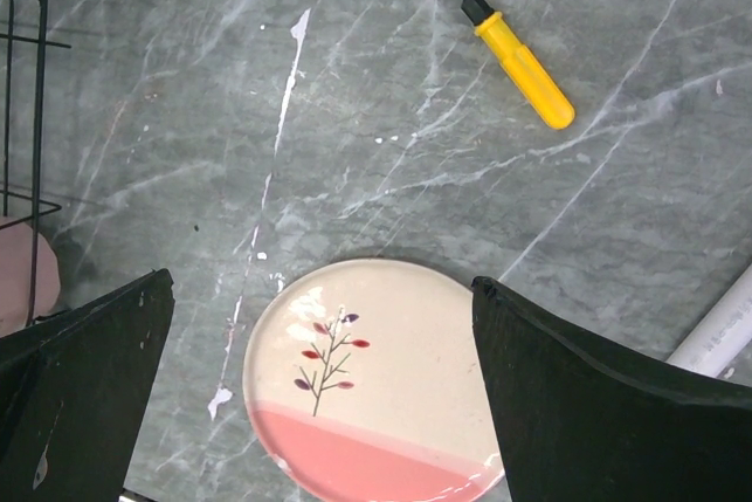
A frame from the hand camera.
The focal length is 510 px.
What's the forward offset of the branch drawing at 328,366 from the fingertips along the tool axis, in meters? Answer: ~0.079 m.
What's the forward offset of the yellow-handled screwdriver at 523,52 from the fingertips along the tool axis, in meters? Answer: ~0.189 m.
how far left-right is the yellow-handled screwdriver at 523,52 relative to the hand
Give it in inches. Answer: 4.6 in to the right.
